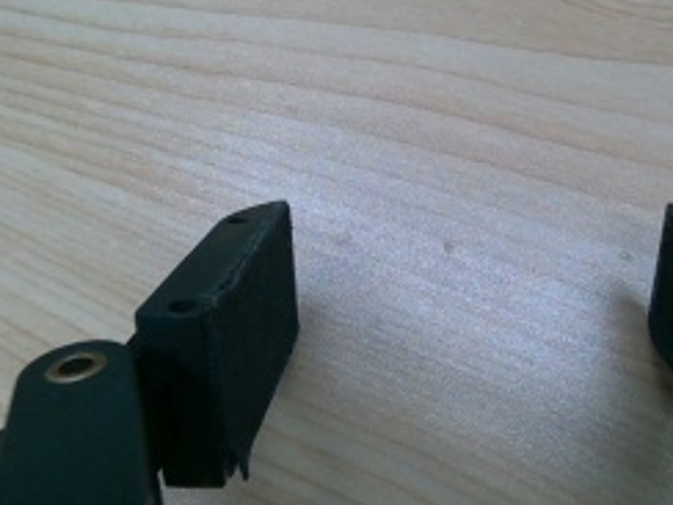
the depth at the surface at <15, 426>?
Maybe 6.0 centimeters.

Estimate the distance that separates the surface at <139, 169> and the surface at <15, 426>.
I get 7.6 centimeters.

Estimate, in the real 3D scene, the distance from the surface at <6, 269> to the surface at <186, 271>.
Somewhere around 6.4 centimeters.

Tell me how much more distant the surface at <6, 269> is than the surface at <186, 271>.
The surface at <6, 269> is 4.7 centimeters farther back.

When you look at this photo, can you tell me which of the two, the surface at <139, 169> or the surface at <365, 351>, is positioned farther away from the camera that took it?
The surface at <139, 169> is the more distant one.

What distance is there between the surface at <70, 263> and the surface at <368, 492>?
The distance is about 7.0 centimeters.

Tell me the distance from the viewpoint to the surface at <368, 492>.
Close to 9.5 centimeters.

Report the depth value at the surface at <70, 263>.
About 12.0 centimeters from the camera.

